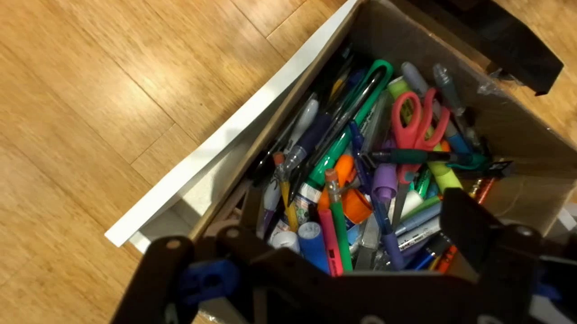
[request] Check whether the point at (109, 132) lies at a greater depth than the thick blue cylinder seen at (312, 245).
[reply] Yes
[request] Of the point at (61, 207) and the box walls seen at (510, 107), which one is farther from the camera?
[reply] The point at (61, 207)
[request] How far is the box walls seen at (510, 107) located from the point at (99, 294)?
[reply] 84 cm
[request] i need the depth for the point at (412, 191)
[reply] 29 cm
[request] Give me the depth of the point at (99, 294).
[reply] 74 cm
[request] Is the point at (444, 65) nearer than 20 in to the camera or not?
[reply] Yes
